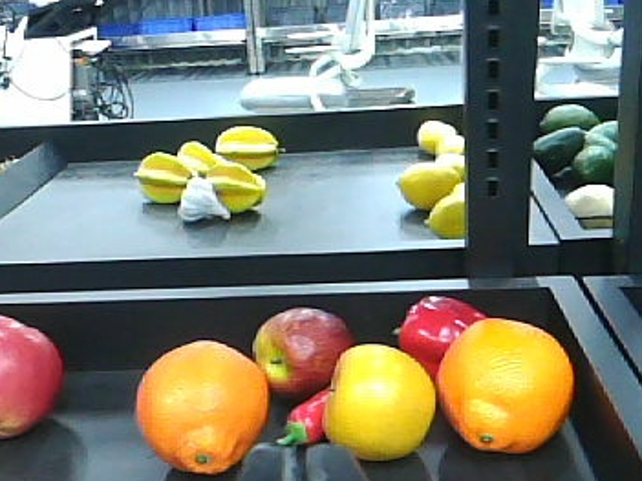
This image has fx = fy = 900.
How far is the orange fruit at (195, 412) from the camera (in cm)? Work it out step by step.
Actual size ≈ 9.2 cm
Edges: (156, 452), (249, 359)
Size in the image = sqrt((249 - 156)^2 + (452 - 359)^2) = 132 px
Depth = focal length * actual size / size in the image = 900 * 9.2 / 132 = 62.7 cm
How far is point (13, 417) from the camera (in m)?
0.69
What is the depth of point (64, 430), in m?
0.72
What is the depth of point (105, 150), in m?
1.58
